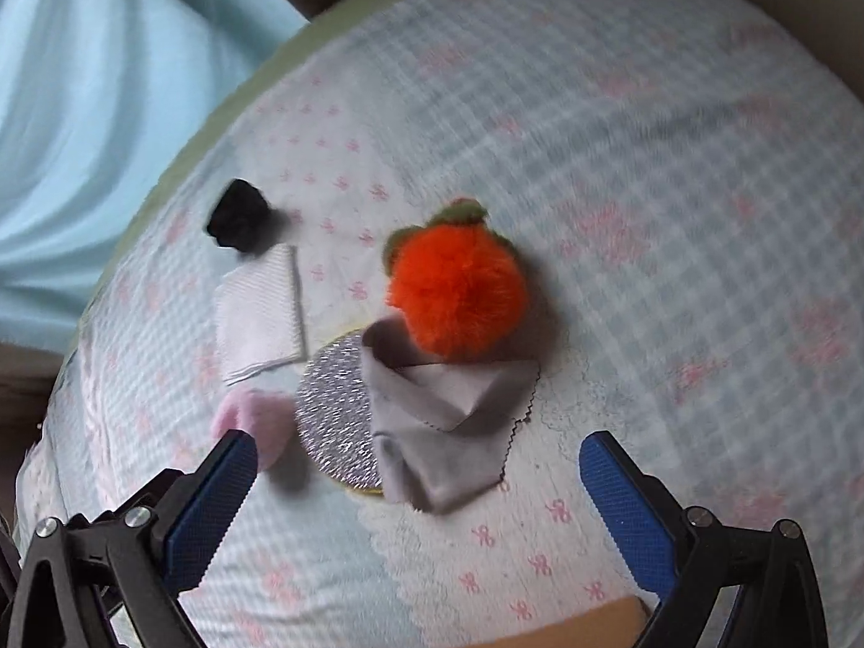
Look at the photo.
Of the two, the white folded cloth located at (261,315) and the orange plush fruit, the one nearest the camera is the orange plush fruit.
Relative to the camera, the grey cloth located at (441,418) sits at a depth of 20 centimeters.
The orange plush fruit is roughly 7 centimeters across.
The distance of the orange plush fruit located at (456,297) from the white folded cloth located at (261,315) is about 19 centimeters.
